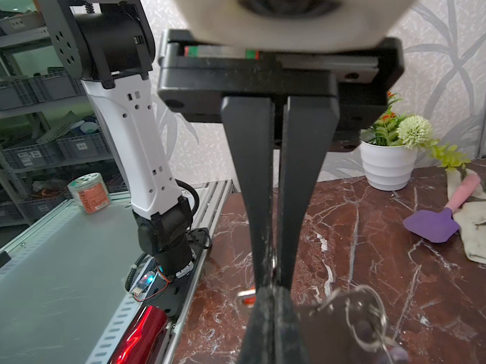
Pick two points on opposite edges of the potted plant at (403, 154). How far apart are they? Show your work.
Actual size ≈ 17.9 cm
Edge pixels: (374, 187), (431, 124)
Size in the image = √((431 − 374)² + (187 − 124)²) = 85 px
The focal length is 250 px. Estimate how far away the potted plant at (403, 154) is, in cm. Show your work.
Depth = focal length × actual size ÷ size in the image = 250 × 17.9 ÷ 85 = 52.6 cm
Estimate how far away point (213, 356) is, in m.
0.334
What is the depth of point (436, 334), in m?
0.312
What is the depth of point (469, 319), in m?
0.321
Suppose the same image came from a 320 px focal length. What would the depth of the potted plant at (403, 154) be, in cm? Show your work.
Depth = focal length × actual size ÷ size in the image = 320 × 17.9 ÷ 85 = 67.4 cm
